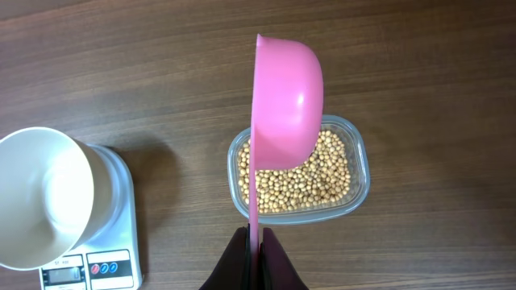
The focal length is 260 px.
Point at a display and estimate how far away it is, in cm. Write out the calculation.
Location: (67, 275)
Edges: (48, 277), (79, 274)
Span in pixels = √((79 − 48)² + (277 − 274)²) = 31 px
Real span ≈ 4.7 cm
Depth = focal length × real span ÷ span in pixels = 260 × 4.7 ÷ 31 = 39.4 cm
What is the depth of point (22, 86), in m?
0.453
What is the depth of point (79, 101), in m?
0.435
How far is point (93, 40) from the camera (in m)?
0.448
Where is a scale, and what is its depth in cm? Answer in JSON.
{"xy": [99, 266], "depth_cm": 37.1}
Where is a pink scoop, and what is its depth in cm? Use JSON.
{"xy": [287, 89], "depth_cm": 10.1}
